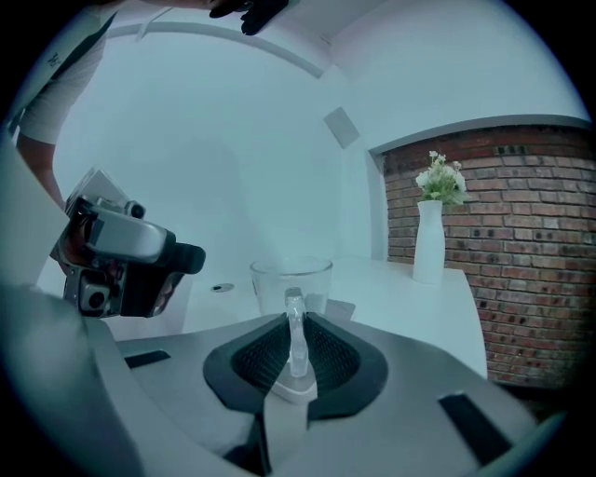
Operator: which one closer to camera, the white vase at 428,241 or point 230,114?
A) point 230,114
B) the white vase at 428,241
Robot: B) the white vase at 428,241
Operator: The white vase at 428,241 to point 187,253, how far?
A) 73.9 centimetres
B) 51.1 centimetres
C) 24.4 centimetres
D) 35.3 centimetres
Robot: B) 51.1 centimetres
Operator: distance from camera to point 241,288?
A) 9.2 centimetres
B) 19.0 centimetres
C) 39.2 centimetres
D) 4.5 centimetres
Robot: C) 39.2 centimetres
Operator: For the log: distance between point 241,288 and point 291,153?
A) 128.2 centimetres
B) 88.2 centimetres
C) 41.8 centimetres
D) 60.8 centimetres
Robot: D) 60.8 centimetres
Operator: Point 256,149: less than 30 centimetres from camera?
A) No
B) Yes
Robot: A) No
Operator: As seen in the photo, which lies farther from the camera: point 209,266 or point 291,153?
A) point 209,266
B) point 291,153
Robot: B) point 291,153
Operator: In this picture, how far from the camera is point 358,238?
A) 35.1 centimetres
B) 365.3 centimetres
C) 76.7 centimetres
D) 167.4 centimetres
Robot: C) 76.7 centimetres
